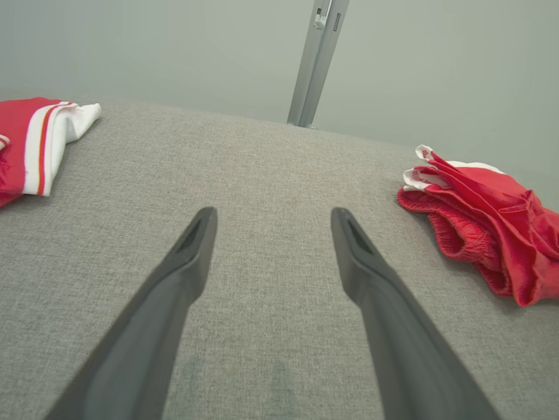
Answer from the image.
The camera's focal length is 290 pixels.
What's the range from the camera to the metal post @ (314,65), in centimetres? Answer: approximately 66.6 centimetres
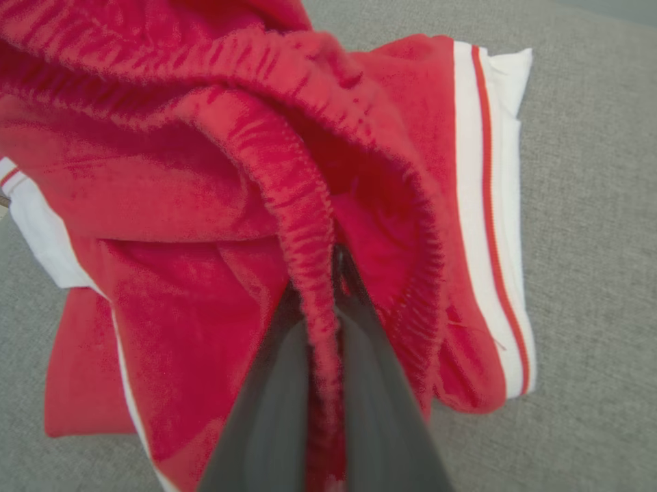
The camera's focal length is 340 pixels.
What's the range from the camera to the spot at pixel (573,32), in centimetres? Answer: approximately 19.7 centimetres
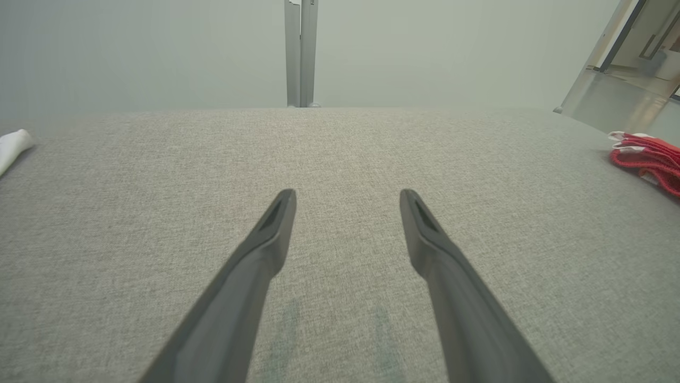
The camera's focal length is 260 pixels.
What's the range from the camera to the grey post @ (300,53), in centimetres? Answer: approximately 61.4 centimetres
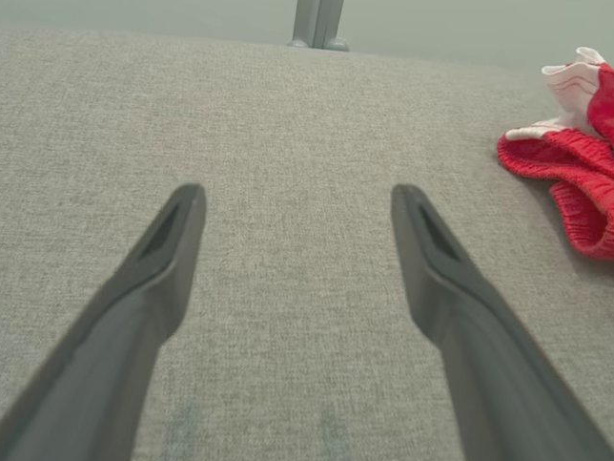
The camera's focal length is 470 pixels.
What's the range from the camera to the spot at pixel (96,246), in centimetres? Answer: approximately 19.2 centimetres
